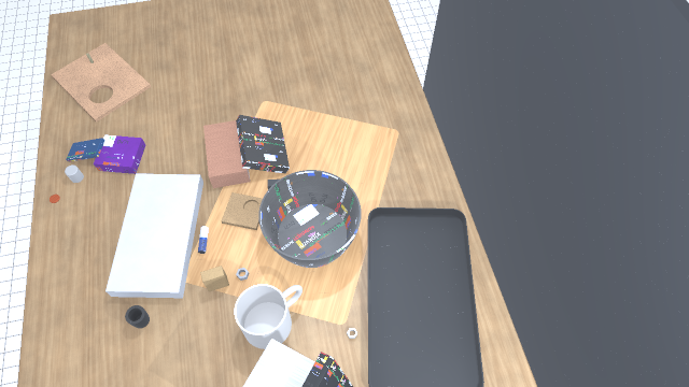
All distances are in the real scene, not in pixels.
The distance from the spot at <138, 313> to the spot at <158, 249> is 11.4 centimeters.
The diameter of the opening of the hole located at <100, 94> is 5.2 centimeters.
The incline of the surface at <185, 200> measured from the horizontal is 0 degrees.
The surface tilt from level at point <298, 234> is 0 degrees.
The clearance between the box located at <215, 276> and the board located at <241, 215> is 10.0 centimeters.
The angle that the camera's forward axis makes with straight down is 30 degrees.
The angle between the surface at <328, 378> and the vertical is 16 degrees.
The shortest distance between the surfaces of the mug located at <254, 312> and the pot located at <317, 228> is 3.6 centimeters.
